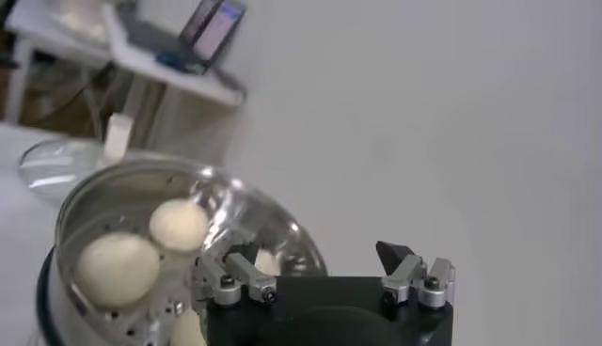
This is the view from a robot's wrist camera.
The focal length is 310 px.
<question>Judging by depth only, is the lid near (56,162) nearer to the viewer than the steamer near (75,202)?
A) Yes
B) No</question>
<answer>B</answer>
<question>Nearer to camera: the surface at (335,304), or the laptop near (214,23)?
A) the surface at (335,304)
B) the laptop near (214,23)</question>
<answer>A</answer>
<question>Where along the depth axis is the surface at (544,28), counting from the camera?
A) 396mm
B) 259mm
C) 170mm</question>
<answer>A</answer>
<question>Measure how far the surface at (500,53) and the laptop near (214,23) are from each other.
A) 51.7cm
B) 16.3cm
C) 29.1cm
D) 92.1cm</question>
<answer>D</answer>
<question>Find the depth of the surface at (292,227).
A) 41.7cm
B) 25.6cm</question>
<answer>A</answer>
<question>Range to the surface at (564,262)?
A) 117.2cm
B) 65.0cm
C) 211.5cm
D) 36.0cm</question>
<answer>D</answer>
